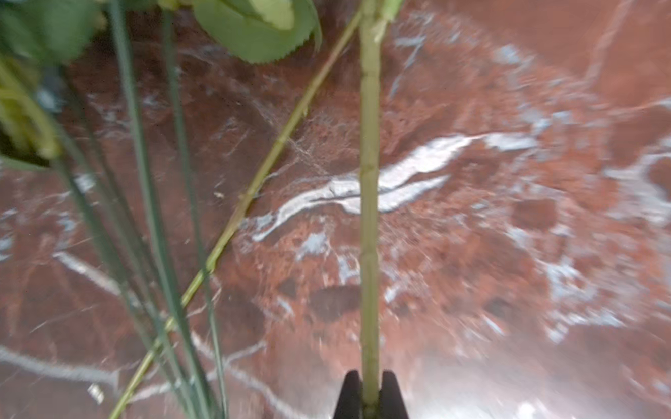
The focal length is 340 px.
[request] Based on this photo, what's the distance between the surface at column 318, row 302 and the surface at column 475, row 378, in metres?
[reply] Looks like 0.074 metres.
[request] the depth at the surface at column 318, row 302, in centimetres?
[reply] Maybe 15.1 centimetres.
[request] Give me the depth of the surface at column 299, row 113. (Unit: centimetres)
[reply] It's 14.6 centimetres away.
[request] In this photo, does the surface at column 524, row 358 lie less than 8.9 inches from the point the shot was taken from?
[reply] yes
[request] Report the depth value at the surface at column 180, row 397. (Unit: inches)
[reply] Roughly 6.5 inches.
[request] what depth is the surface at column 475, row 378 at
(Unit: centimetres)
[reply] Maybe 14.2 centimetres.
